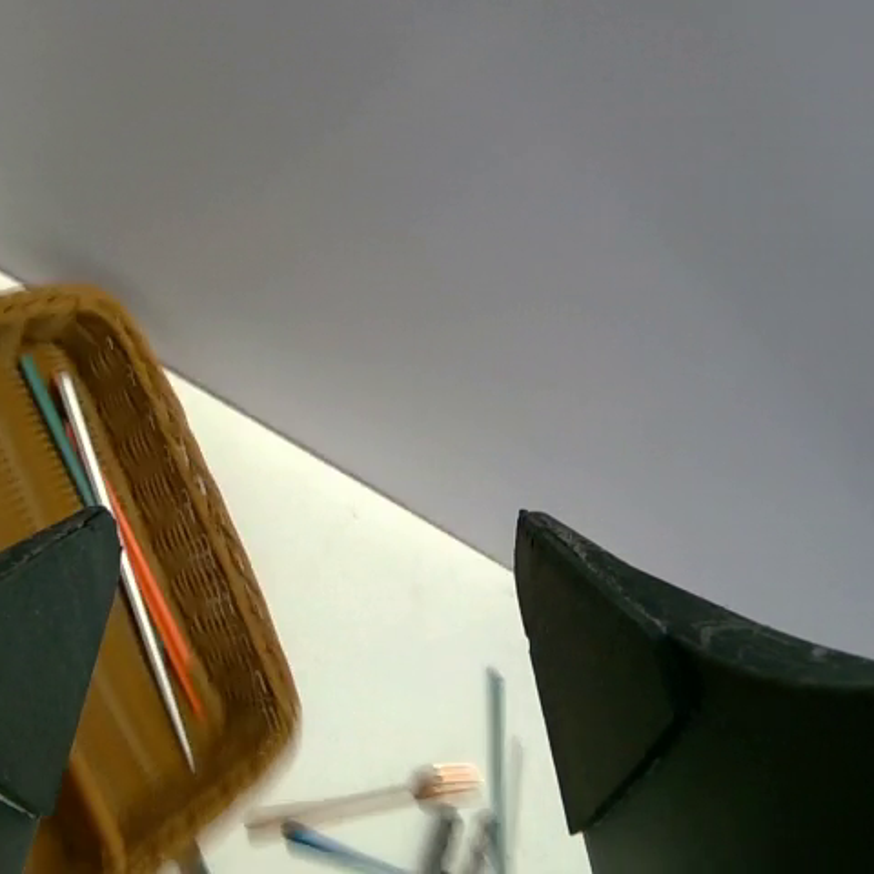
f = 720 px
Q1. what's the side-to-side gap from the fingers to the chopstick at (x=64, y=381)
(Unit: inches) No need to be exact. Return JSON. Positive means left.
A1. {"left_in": 6}

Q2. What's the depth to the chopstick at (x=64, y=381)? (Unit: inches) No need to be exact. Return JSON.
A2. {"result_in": 17}

